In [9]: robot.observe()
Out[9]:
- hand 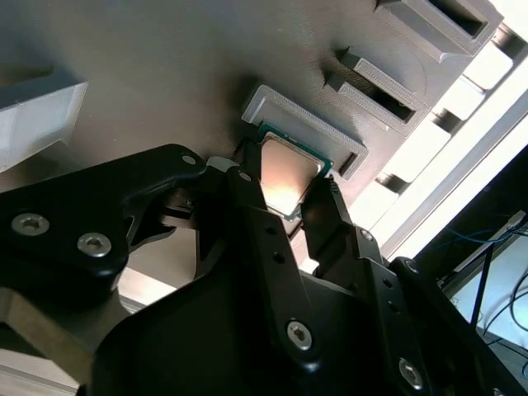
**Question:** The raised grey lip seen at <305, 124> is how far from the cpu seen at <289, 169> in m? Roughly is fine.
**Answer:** 0.02 metres

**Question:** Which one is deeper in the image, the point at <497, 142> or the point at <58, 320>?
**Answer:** the point at <497, 142>

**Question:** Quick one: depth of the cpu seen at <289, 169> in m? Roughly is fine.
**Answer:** 0.15 metres

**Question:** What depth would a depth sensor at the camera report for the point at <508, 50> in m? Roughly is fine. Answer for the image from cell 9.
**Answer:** 0.15 metres

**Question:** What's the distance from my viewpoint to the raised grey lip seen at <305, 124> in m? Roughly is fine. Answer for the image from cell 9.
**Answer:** 0.14 metres

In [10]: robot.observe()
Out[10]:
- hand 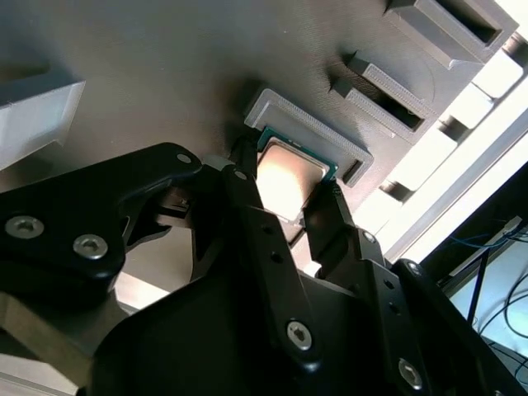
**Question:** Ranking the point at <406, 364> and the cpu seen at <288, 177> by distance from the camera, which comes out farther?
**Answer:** the cpu seen at <288, 177>

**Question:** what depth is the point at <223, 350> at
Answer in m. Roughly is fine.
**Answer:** 0.06 metres

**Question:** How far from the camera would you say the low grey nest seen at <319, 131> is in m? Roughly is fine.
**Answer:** 0.14 metres

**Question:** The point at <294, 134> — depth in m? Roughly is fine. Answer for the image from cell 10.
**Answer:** 0.14 metres

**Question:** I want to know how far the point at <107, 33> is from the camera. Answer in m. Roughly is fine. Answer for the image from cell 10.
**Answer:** 0.13 metres

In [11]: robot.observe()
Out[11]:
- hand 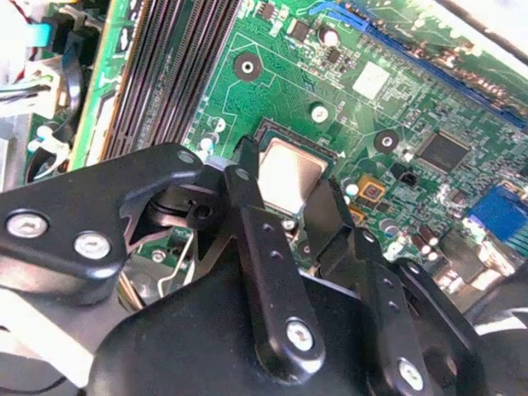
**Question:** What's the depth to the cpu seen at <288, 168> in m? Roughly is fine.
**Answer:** 0.16 metres

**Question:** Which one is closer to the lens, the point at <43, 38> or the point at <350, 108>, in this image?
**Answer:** the point at <43, 38>

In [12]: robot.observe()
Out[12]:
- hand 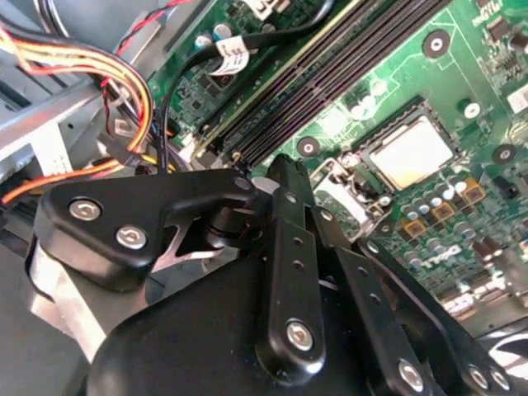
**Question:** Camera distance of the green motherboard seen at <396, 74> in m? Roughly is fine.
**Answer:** 0.15 metres

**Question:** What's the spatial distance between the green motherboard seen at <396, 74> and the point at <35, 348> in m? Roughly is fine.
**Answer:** 0.23 metres

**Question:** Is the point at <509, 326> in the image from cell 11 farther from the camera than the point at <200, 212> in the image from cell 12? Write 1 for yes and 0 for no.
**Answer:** 1

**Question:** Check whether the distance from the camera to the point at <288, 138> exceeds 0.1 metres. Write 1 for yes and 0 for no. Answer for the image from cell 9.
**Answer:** 1

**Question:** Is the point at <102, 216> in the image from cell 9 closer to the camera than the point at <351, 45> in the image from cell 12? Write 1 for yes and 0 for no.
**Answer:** 1

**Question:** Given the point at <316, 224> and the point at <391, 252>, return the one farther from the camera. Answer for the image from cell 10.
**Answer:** the point at <391, 252>

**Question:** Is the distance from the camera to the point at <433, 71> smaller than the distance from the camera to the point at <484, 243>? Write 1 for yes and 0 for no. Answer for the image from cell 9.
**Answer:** 1

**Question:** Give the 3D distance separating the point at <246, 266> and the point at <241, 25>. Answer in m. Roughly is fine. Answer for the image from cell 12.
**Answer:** 0.11 metres

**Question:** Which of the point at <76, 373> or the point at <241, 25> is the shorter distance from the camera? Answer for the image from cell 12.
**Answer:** the point at <241, 25>

